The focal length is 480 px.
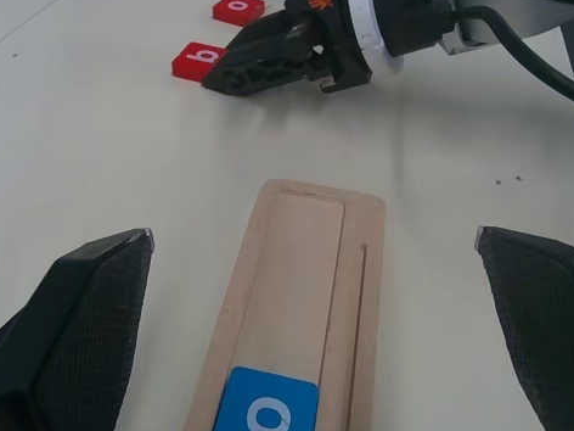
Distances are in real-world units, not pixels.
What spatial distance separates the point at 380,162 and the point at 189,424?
0.173m

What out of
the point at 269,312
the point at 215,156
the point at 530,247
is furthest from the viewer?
the point at 215,156

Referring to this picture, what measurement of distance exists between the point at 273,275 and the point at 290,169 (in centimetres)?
7.3

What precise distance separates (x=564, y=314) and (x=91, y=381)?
7.3 cm

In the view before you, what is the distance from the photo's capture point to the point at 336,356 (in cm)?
19.1

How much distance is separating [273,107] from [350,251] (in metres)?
0.118

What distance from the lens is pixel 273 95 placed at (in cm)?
30.7

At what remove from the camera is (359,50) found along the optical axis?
24.6cm

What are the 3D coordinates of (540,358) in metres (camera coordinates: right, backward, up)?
(0.043, -0.082, -0.024)

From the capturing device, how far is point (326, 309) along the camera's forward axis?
0.207 m

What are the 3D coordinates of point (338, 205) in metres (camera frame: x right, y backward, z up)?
(0.027, -0.248, 0.005)

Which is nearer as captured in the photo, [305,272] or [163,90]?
[305,272]

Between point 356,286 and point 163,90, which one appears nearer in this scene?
point 356,286

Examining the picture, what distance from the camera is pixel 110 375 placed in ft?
0.253

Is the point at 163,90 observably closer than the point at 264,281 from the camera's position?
No

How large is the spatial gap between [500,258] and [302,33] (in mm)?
187

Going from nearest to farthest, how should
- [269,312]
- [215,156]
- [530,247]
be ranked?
[530,247] < [269,312] < [215,156]

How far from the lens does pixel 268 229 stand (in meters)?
0.233

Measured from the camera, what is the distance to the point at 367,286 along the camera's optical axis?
21.3 centimetres

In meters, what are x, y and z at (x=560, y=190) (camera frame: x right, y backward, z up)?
(0.155, -0.273, 0.014)

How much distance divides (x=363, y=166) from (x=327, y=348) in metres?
0.116

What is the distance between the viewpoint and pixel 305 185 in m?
0.255

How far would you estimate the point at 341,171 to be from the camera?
10.56 inches
